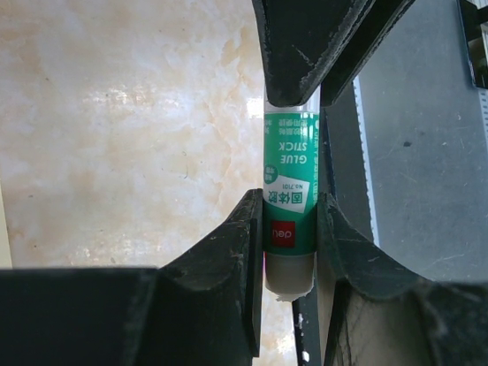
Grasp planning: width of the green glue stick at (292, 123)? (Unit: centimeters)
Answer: Just about 1.8 cm.
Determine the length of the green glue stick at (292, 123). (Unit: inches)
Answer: It's 2.6 in long.
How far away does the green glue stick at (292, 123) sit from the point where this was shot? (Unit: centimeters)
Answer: Roughly 12.5 cm from the viewpoint.
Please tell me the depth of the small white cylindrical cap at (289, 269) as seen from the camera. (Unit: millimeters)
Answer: It's roughly 128 mm from the lens.
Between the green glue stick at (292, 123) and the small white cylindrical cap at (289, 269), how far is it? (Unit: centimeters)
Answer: Straight line: 4.9 cm.
